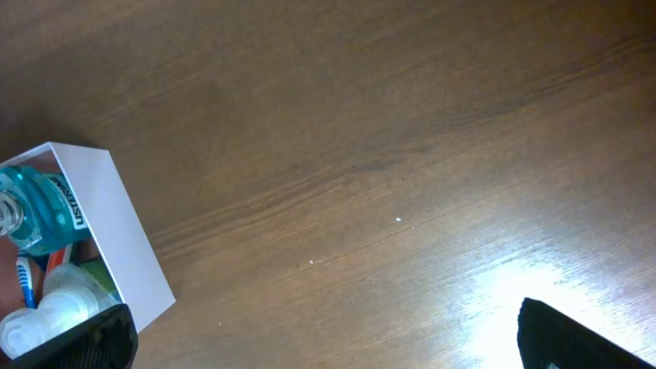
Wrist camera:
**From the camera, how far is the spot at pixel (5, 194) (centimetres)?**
26.5 cm

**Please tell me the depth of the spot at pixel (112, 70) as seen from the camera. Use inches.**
16.2 in

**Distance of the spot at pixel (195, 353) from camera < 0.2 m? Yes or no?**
no

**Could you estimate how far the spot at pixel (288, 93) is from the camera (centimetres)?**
41.7 cm

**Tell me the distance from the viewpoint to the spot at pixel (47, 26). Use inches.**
16.2 in

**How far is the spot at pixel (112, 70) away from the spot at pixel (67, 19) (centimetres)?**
7.8 cm

